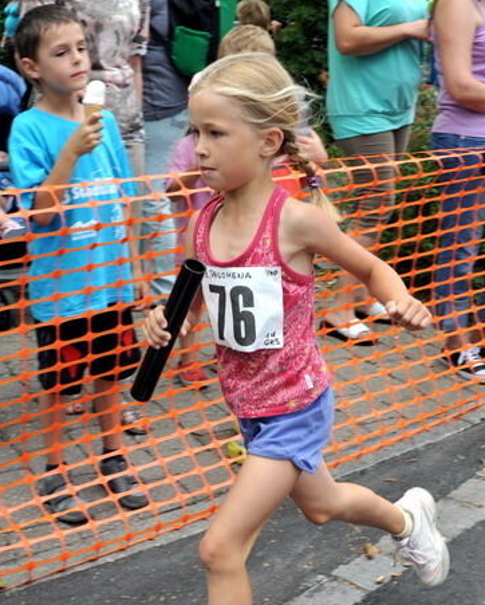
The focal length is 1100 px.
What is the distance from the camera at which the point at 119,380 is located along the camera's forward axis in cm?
426

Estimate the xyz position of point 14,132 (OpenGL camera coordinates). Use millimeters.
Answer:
(-823, 613, -3935)

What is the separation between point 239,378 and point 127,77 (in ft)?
7.49

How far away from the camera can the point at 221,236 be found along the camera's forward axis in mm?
2972

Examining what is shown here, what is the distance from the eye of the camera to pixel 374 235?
571cm

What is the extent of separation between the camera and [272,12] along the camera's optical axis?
1332 cm

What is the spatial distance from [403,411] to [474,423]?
0.32 meters

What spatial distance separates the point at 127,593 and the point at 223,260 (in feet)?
4.11

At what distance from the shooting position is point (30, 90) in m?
6.48

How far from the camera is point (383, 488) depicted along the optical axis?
4316mm

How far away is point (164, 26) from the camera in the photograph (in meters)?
5.30

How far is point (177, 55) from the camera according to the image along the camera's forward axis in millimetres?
5420

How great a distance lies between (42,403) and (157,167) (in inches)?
59.9

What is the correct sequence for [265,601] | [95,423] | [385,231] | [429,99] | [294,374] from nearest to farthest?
[294,374]
[265,601]
[95,423]
[385,231]
[429,99]

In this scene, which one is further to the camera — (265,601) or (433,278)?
(433,278)

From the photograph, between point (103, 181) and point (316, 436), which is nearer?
point (316, 436)

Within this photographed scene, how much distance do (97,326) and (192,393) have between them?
1.18 meters

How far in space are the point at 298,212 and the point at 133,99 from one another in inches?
89.2

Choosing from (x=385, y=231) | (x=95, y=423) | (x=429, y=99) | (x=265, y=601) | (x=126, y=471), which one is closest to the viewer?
(x=265, y=601)

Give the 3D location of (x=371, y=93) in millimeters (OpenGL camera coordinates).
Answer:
(669, 1083, -5728)

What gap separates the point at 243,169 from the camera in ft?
9.37

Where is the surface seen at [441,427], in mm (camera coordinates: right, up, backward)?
(883, -553, -4952)

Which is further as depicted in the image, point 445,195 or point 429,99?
point 429,99
